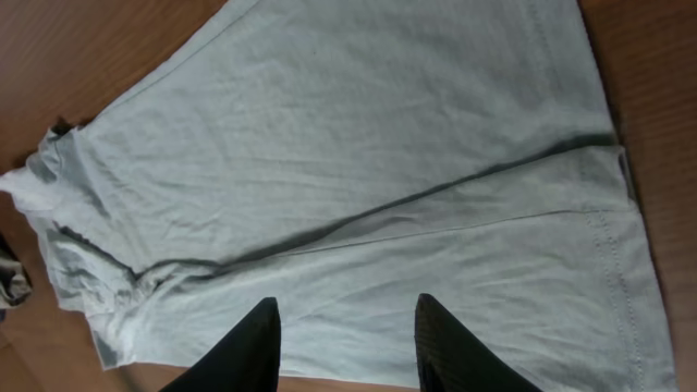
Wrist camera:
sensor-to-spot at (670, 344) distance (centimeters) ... 18.9
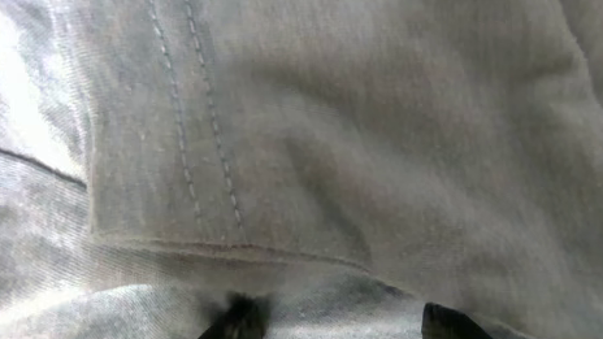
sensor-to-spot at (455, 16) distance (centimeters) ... 7.6
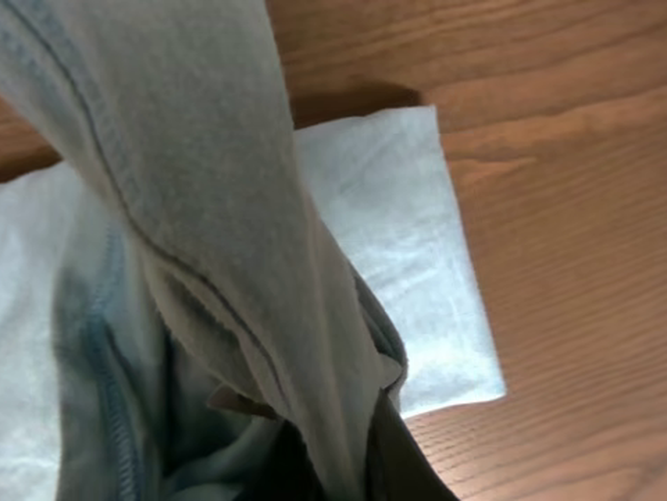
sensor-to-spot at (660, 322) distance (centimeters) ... 24.6
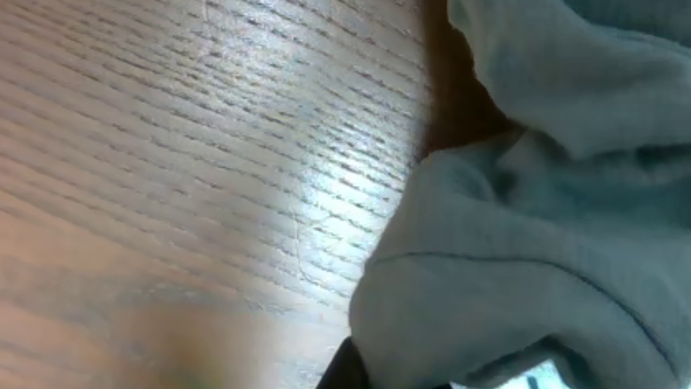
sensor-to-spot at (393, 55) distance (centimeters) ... 12.7
